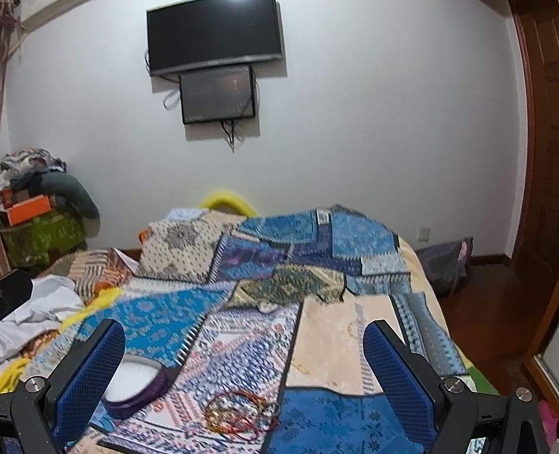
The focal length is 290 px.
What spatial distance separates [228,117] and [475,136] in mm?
1547

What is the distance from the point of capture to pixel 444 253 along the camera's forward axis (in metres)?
1.492

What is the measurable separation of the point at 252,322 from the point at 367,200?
1.369 metres

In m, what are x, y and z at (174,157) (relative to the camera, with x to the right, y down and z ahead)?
(-0.600, -0.411, 1.569)

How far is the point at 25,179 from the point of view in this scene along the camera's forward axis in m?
1.180

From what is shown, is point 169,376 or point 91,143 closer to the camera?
point 169,376

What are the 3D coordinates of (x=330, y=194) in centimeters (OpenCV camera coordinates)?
(29.7, -18.8, 165.0)

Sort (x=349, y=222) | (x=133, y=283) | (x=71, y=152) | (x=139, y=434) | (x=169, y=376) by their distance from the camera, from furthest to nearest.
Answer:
1. (x=71, y=152)
2. (x=349, y=222)
3. (x=133, y=283)
4. (x=169, y=376)
5. (x=139, y=434)

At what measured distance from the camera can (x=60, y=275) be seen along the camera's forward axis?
3.212 feet

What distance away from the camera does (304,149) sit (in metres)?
1.563

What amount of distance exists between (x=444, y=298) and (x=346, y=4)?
1.779 metres

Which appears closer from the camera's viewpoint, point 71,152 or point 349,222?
point 349,222

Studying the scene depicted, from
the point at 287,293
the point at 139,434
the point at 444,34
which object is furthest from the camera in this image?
the point at 444,34

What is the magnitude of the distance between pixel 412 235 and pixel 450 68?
1113 mm

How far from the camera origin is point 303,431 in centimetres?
22.0

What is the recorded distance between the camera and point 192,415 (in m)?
0.254

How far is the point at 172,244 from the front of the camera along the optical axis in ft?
2.543

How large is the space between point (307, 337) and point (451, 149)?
1.683 m

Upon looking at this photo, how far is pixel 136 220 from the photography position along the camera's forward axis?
1.689m

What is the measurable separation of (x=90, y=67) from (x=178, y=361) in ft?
6.169

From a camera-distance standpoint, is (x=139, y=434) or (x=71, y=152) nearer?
(x=139, y=434)

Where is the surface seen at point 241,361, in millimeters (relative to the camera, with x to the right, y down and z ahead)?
(-44, 167, 331)

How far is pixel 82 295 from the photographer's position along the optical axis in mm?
892
